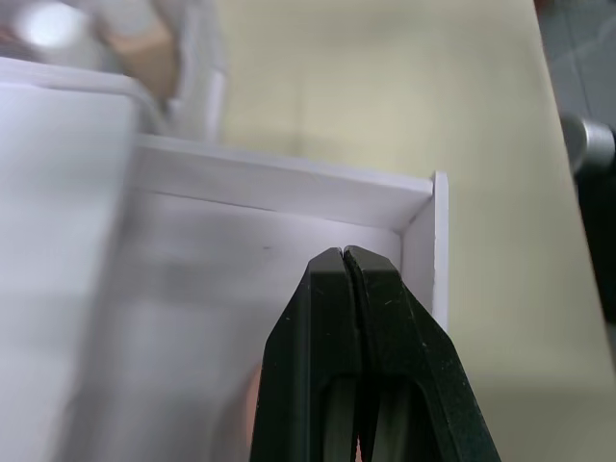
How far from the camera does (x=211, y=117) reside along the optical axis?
23.5 cm

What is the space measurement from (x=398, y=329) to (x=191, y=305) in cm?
11.2

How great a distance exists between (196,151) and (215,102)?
0.381ft

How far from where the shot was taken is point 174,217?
0.163m

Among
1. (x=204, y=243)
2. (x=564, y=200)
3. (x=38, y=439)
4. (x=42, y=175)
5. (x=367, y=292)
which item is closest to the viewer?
(x=367, y=292)

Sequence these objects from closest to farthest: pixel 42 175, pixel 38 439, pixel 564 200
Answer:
pixel 38 439 < pixel 42 175 < pixel 564 200

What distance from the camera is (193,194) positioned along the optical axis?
164mm

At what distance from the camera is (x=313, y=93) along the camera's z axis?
11.34 inches

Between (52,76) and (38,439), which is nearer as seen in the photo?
(38,439)

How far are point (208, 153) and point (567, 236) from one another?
9.58 inches

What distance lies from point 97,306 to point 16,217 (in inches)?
1.58

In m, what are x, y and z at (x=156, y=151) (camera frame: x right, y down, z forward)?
(-0.054, -0.027, 0.136)

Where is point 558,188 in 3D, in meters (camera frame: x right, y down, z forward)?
(0.179, -0.028, 0.267)

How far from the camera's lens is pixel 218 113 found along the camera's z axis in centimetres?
24.8

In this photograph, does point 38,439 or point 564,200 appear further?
point 564,200

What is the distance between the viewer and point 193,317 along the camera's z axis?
154 mm

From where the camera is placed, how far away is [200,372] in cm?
14.7

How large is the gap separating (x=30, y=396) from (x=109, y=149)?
7.8 centimetres

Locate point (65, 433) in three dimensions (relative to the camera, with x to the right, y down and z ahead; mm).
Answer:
(-64, 54, 99)

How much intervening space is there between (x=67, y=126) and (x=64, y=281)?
56 millimetres

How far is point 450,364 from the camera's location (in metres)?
0.060

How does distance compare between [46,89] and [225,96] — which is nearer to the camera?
[46,89]

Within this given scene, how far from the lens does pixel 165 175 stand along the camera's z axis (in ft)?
0.498
